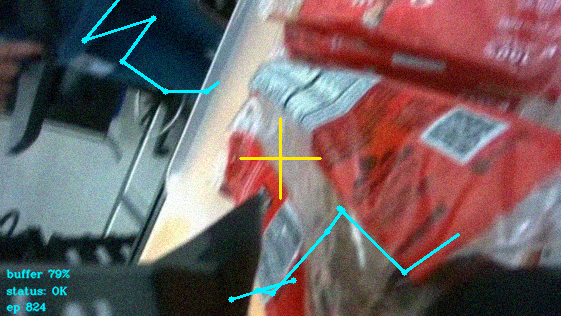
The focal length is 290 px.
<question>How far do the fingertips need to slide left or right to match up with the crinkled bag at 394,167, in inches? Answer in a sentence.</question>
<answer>Taken left-right from the claw, the crinkled bag at 394,167 is located 1 in to the right.</answer>
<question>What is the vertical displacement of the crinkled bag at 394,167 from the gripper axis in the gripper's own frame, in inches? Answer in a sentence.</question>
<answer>For the arm to point straight at the crinkled bag at 394,167, its up/down shift in the gripper's own frame is 1 in up.</answer>
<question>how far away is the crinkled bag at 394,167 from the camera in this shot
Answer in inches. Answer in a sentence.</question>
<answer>The depth of the crinkled bag at 394,167 is 3 in.</answer>
